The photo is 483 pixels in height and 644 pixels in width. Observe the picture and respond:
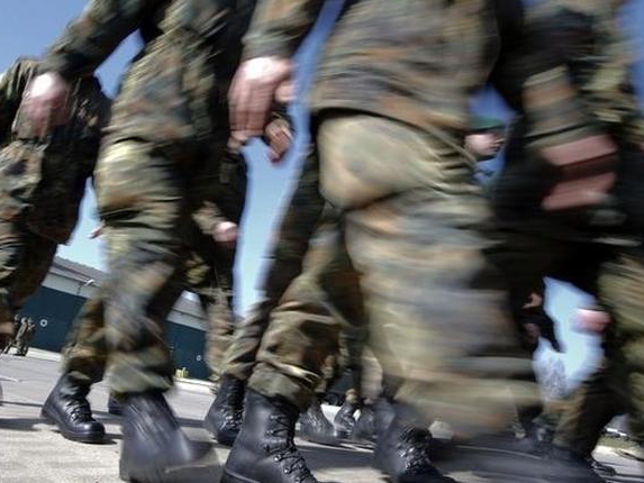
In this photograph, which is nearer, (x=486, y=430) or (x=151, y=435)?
(x=486, y=430)

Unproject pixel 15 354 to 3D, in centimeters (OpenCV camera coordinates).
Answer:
(-816, 300, 1998)

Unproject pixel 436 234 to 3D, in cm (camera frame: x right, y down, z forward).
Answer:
(18, -1, 117)

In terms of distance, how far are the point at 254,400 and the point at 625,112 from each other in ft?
4.53

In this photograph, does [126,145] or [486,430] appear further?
[126,145]

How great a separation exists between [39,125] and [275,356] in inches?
35.7

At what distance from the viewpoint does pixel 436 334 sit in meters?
1.10

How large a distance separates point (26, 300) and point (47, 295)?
36.1m

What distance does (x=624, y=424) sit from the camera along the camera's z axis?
2.46 metres

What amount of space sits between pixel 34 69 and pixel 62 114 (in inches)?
59.2

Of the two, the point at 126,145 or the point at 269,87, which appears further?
the point at 126,145

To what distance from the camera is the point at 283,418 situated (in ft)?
6.58

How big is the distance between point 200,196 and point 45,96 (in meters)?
0.52

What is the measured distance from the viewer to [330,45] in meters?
1.53

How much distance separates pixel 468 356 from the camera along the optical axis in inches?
42.2

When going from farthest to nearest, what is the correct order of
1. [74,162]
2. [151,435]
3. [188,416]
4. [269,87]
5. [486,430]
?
[188,416], [74,162], [151,435], [269,87], [486,430]

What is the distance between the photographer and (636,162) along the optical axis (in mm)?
2269

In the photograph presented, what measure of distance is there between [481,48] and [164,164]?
95 cm

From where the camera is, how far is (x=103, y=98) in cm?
344

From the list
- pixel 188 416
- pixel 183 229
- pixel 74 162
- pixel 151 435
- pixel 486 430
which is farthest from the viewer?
pixel 188 416

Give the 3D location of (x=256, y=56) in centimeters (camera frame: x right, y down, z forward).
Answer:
(-13, -36, 148)

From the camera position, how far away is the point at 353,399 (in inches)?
233

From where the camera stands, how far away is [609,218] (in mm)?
2127
